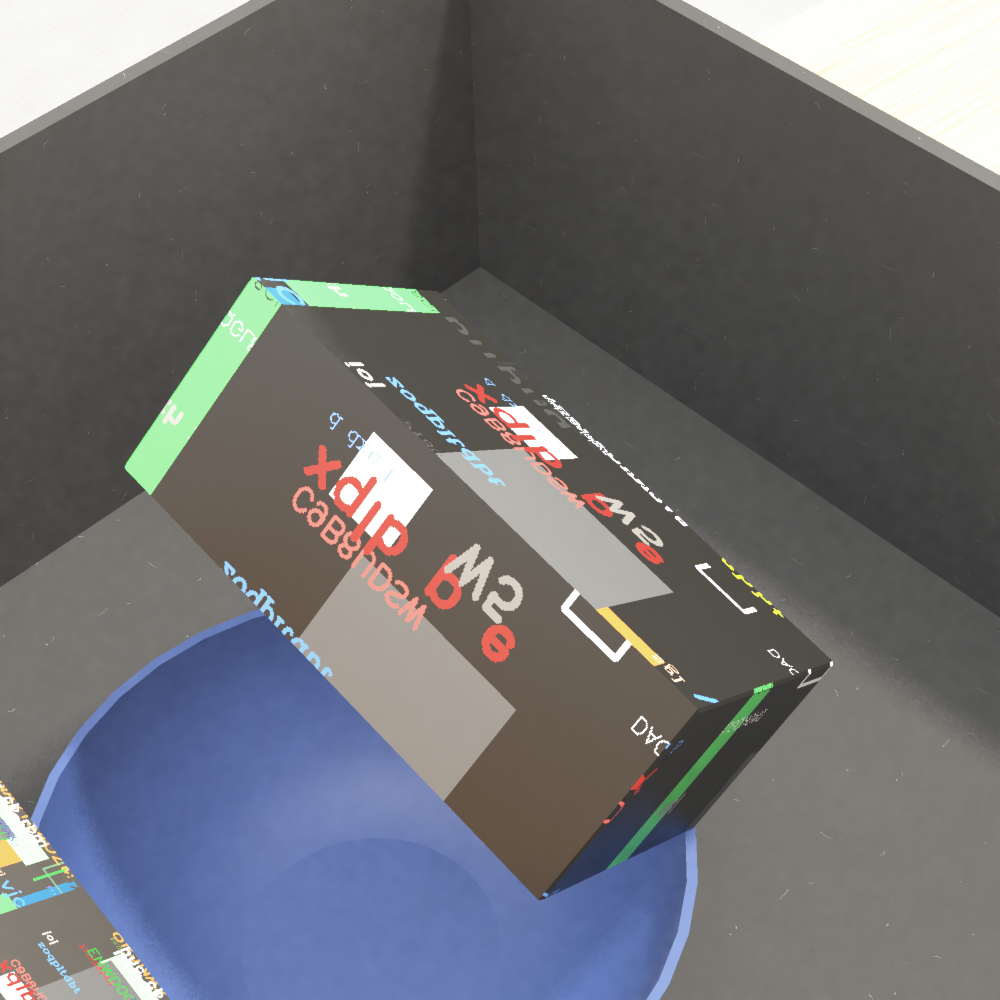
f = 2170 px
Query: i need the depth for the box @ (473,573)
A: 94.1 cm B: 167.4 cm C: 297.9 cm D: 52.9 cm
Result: D
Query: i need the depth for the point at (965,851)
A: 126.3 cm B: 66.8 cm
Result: B
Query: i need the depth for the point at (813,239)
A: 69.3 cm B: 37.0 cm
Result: A
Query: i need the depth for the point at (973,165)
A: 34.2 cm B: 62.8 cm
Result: B
